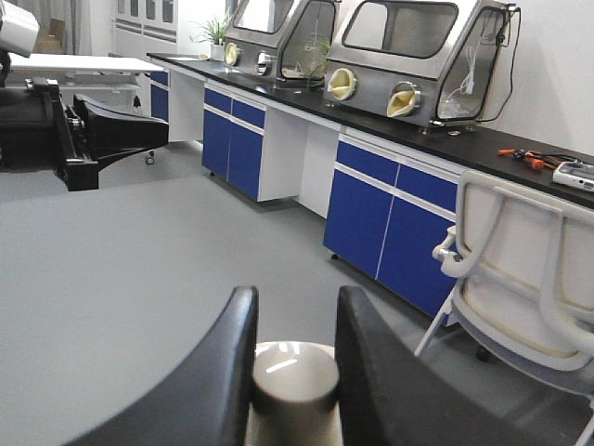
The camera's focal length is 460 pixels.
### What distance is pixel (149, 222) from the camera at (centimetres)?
265.2 cm

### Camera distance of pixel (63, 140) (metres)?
0.323 m

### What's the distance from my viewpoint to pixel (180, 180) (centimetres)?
336.4 cm

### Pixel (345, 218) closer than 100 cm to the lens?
no

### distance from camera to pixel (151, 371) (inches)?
61.7 in

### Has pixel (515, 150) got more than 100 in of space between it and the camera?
no

